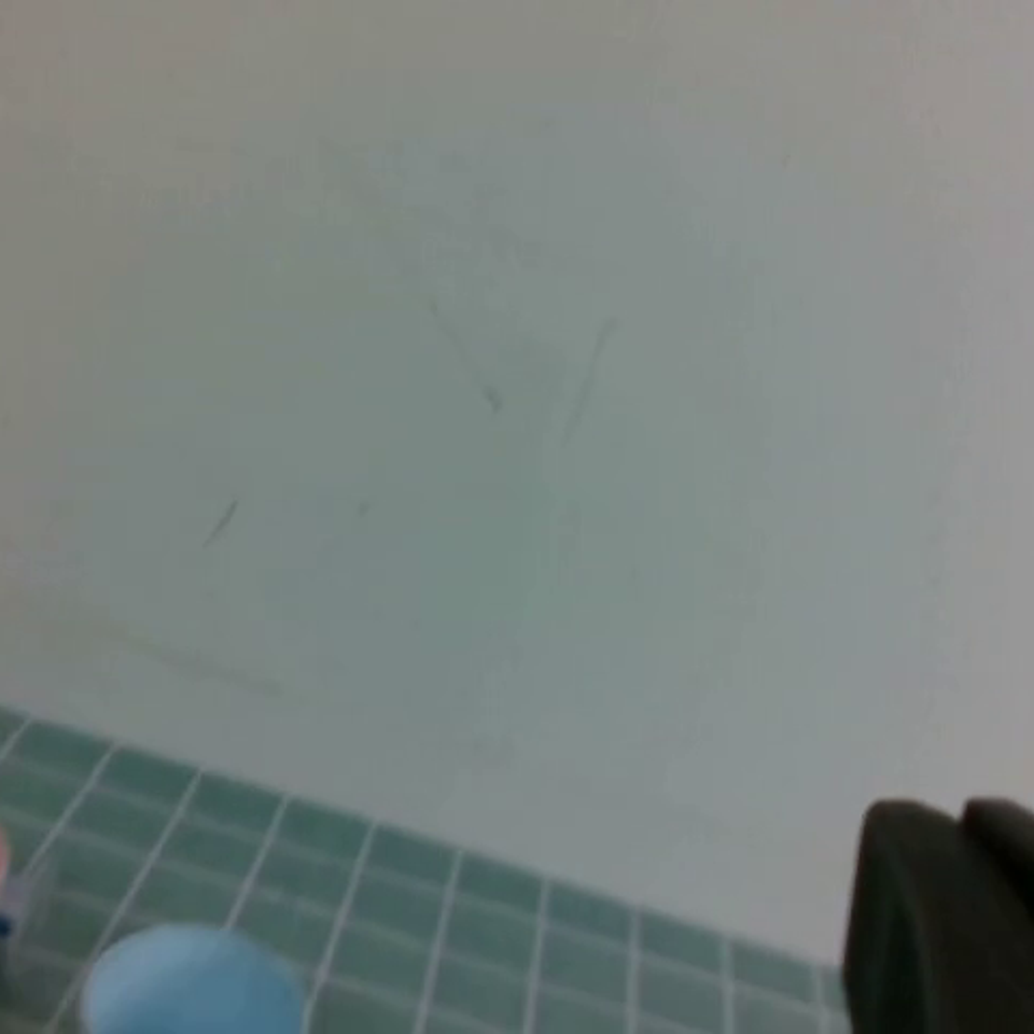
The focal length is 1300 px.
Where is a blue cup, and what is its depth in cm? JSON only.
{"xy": [190, 985], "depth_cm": 49.7}
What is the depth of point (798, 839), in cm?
68.5
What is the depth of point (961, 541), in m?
0.608
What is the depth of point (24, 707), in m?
0.736
